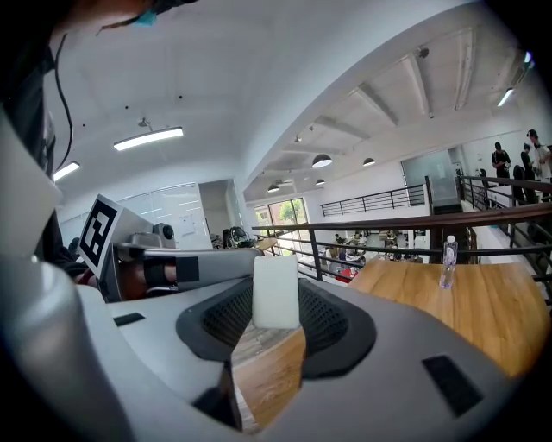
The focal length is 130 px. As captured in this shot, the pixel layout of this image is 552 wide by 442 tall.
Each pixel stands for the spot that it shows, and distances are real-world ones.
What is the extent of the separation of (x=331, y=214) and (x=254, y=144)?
5436mm

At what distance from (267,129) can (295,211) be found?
5.137 metres

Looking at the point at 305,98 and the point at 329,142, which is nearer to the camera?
the point at 305,98

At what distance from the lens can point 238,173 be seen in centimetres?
269.3

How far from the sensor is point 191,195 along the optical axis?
229.1cm

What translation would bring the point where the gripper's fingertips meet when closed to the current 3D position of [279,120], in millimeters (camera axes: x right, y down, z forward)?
(32, -1128, 1131)

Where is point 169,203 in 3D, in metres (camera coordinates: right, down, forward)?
(-2.064, -0.286, 2.087)

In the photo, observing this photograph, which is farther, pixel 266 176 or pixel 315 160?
pixel 266 176

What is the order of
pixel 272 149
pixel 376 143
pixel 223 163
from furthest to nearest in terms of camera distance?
pixel 376 143, pixel 223 163, pixel 272 149

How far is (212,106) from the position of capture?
1633 mm

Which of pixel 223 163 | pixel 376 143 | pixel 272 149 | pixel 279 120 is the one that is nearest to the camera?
pixel 279 120

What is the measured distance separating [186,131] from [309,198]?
17.911 feet

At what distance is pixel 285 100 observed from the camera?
1.060 meters

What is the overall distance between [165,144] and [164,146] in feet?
0.128

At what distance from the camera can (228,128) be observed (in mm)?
2293

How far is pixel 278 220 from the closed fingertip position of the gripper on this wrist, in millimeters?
5985

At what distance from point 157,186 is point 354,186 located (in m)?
6.605

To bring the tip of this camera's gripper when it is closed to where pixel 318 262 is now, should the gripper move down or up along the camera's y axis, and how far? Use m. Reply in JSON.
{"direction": "down", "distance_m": 0.441}

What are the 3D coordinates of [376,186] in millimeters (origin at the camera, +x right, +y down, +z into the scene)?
(3989, -1285, 4392)

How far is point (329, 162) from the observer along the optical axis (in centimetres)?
257.9

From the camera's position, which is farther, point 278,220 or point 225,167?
point 278,220

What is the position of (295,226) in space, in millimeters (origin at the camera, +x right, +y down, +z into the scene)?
(232, 105, 1603)

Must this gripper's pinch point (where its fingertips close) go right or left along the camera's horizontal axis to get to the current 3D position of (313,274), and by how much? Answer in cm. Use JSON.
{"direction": "right", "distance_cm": 50.0}

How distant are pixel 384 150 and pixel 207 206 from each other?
6.757 metres

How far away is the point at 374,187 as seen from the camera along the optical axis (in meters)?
4.460

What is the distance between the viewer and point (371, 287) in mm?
502

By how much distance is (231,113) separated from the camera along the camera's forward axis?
1.926m
